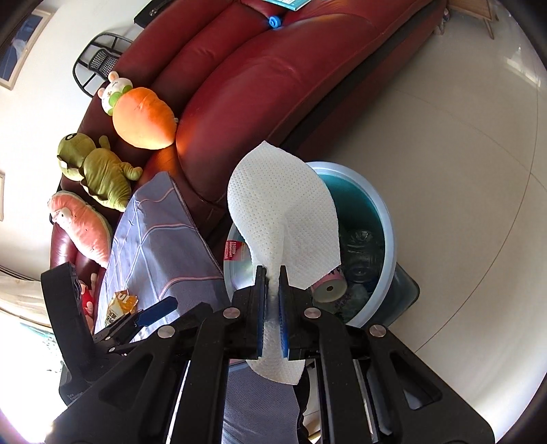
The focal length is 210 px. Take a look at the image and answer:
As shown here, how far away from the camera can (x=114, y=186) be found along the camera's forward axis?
699 mm

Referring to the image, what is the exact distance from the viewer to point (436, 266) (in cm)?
44.9

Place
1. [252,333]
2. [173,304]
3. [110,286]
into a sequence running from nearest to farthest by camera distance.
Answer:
1. [252,333]
2. [173,304]
3. [110,286]

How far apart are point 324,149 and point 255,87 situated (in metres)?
0.290

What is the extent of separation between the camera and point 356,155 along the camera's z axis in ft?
2.305

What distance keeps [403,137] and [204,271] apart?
75.4 centimetres

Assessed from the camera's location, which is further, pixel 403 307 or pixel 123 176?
pixel 123 176

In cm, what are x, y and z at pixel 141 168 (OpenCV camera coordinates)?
(-56.2, -22.7, 77.2)

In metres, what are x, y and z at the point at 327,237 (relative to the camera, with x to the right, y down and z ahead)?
(0.039, 0.012, 0.141)

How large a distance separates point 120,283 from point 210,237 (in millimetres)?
301

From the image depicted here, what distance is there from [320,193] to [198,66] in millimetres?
931

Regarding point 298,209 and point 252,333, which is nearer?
point 252,333

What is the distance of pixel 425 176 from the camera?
53.0 centimetres

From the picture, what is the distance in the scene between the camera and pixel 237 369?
7.76 inches

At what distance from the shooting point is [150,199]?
0.494 metres

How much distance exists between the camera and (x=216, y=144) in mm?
488

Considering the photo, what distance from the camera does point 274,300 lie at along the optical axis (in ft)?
0.358
